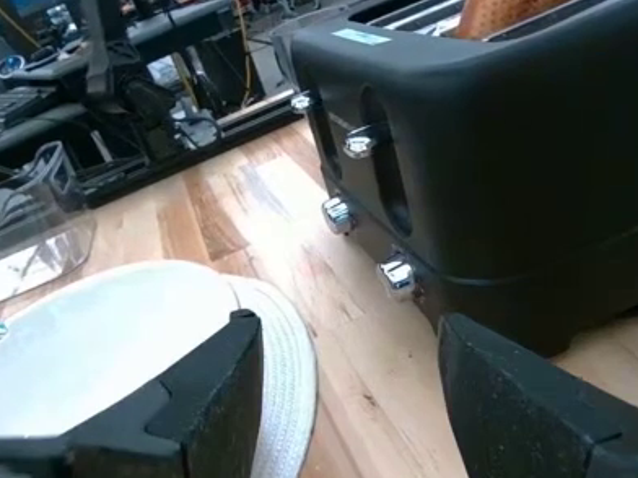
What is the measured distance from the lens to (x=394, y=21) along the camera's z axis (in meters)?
0.397

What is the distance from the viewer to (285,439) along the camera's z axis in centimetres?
29.2

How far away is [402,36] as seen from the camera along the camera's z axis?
284 millimetres

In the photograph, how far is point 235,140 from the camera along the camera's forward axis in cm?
79.2

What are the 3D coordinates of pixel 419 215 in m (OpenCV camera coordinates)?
(0.050, -0.012, 0.271)

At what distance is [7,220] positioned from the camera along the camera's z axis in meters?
0.572

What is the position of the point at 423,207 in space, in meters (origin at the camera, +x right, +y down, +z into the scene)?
(0.051, -0.015, 0.260)

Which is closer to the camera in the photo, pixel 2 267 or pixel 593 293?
pixel 593 293

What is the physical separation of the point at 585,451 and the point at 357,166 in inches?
11.49

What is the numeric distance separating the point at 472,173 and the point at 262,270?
0.870 feet

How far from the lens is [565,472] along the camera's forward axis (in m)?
0.063

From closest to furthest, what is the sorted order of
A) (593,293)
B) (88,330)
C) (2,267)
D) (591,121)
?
1. (591,121)
2. (593,293)
3. (88,330)
4. (2,267)

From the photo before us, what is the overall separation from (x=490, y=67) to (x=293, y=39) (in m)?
0.206

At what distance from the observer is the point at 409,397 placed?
292mm

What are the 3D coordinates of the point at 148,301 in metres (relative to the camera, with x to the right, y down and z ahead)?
(-0.103, 0.038, 0.314)

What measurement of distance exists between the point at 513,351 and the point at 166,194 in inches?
26.95

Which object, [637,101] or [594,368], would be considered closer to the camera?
[637,101]

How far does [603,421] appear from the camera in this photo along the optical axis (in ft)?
0.209

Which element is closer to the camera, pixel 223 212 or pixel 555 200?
pixel 555 200

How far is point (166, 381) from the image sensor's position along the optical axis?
2.92 inches

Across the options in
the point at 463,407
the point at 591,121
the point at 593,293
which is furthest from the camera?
the point at 593,293

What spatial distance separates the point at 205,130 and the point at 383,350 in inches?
22.34

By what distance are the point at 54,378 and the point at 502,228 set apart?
0.264 metres
